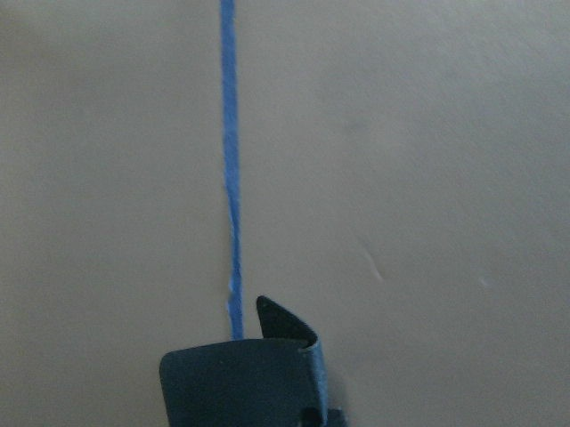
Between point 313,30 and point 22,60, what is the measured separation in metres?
0.231

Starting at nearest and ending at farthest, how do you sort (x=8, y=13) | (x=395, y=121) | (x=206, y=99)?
(x=395, y=121)
(x=206, y=99)
(x=8, y=13)

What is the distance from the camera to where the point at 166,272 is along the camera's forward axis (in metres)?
0.244

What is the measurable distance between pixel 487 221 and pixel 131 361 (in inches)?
8.42

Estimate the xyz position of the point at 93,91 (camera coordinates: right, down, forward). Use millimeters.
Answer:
(-129, -81, 275)

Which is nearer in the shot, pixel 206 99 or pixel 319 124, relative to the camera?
pixel 319 124

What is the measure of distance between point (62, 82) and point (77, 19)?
0.045 meters

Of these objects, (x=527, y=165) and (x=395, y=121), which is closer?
(x=527, y=165)

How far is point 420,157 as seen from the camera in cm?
19.2

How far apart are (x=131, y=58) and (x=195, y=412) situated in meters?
0.215

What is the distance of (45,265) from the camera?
0.284m

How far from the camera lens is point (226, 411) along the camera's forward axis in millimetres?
170

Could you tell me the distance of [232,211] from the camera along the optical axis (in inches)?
9.04

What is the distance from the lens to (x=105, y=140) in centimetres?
27.0

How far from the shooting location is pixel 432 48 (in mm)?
193

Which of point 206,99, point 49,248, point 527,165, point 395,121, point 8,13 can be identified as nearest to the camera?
point 527,165

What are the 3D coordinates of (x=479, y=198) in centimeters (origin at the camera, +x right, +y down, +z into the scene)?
(8.5, -0.6, 18.2)

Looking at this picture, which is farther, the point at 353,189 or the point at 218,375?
the point at 353,189

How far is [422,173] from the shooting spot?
19.1 centimetres

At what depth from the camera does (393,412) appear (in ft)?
0.623

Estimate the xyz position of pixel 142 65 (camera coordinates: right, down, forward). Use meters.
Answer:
(-0.091, -0.093, 0.261)

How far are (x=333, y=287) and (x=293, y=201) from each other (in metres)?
0.049

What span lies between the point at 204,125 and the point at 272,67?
0.171ft
